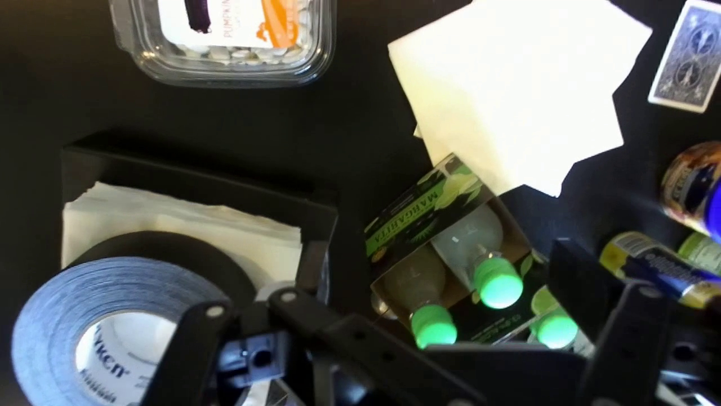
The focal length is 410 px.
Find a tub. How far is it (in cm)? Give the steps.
Pixel: (242, 74)
Opposite edges: (117, 44), (334, 44)
Span in pixels = 334 - 117 = 217 px
Physical span ~ 15.2 cm
Depth = focal length * physical span / span in pixels = 410 * 15.2 / 217 = 28.7 cm
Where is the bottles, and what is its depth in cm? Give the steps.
Pixel: (470, 231)
Opposite edges: (458, 221), (513, 303)
Span in pixels = sqrt((513 - 458)**2 + (303 - 221)**2) = 99 px
Physical span ~ 6.9 cm
Depth = focal length * physical span / span in pixels = 410 * 6.9 / 99 = 28.6 cm
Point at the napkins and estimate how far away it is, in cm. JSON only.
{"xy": [512, 91], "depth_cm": 37.9}
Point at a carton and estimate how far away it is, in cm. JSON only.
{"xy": [403, 222], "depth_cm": 34.5}
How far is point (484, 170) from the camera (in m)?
0.403
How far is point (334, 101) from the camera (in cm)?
37.0
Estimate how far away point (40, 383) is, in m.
0.277
